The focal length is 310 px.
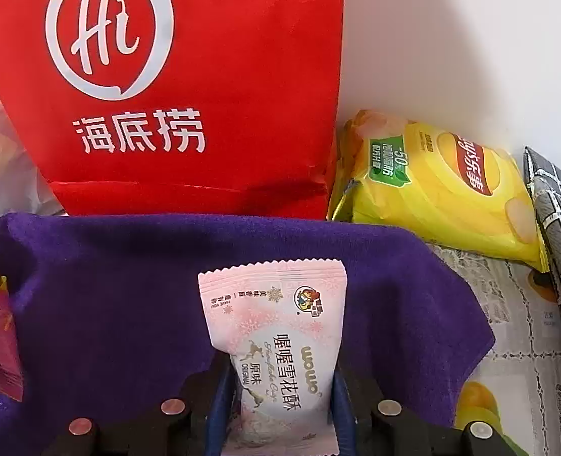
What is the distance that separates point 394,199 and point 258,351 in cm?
13.5

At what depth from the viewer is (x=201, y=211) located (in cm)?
19.4

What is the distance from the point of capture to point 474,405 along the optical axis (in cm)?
12.8

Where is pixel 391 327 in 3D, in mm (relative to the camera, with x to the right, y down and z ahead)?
(58, 51, 149)

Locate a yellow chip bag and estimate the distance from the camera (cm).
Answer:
(441,189), 18.8 cm

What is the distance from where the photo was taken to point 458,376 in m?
0.125

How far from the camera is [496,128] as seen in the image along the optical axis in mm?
232

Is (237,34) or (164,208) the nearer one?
(237,34)

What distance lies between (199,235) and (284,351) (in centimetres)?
11.2

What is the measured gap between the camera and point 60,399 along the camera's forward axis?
0.438 ft

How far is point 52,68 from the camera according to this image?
0.125m

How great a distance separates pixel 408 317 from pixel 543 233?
150mm

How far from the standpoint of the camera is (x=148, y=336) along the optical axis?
163mm

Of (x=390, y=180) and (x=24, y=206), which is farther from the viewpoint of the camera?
(x=24, y=206)

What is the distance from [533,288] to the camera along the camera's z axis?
0.177 metres

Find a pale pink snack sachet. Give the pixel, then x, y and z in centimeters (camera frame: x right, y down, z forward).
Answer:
(274, 330), at (-0.2, 3.1, 9.1)

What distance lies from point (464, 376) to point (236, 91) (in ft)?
0.589

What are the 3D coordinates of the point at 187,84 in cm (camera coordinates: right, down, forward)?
(-4.3, -6.9, 13.2)

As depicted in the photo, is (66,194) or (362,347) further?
(66,194)
